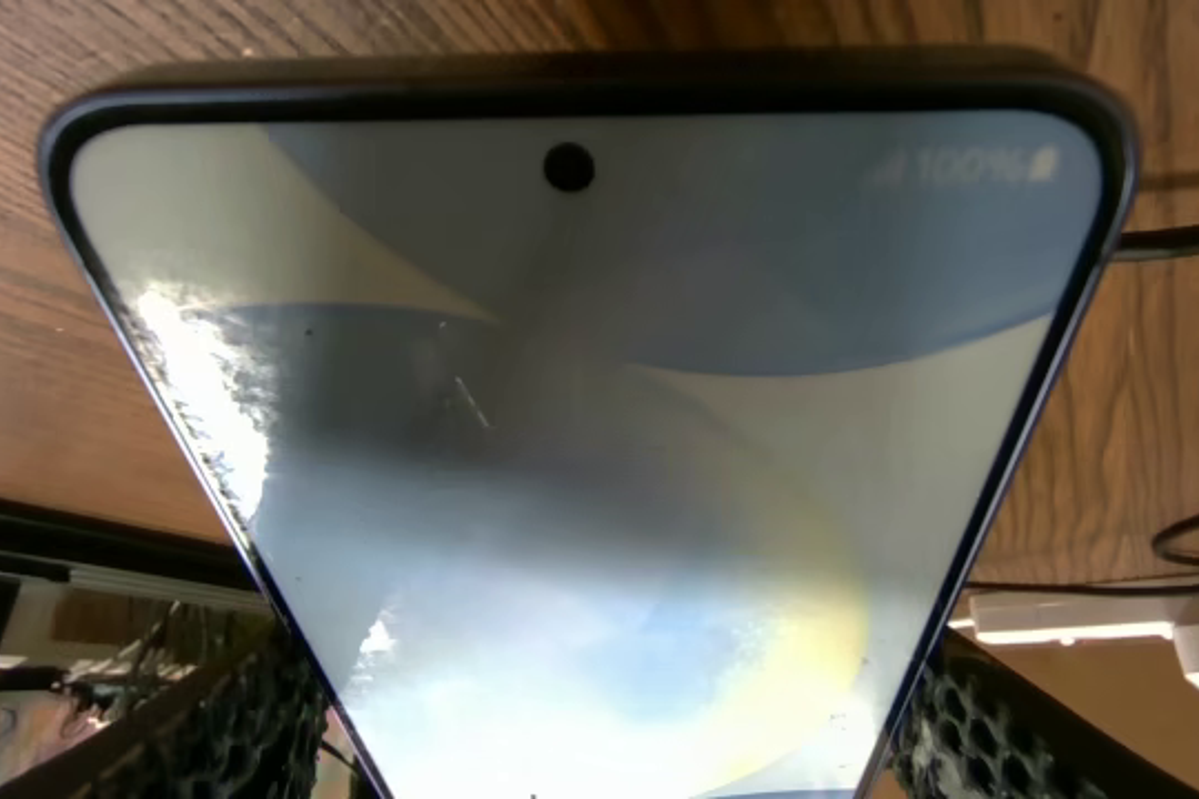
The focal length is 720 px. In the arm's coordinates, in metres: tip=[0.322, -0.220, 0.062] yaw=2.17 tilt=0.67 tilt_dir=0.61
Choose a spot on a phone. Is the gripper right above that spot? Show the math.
Phone: at (596, 325)
Spot straight below the gripper: (618, 655)
Offset right in the image ≈ -0.001 m
Offset up in the image ≈ 0.052 m
Image right, in the arm's axes = (cos(yaw), sin(yaw)) = (cos(2.17), sin(2.17)) = (-0.564, 0.826)
Image up, in the arm's axes = (-sin(yaw), cos(yaw)) = (-0.826, -0.564)
Move = offset right × image right + offset up × image up = -0.001 × (-0.564, 0.826) + 0.052 × (-0.826, -0.564) = (-0.042, -0.030) m
New position = tip + move = (0.322, -0.220) + (-0.042, -0.030) = (0.280, -0.250) m
Distance to move = √((-0.042)² + (-0.030)²) = 0.052 m
Lined up (within 0.02 m)? 0.052 ≥ 0.02, so no
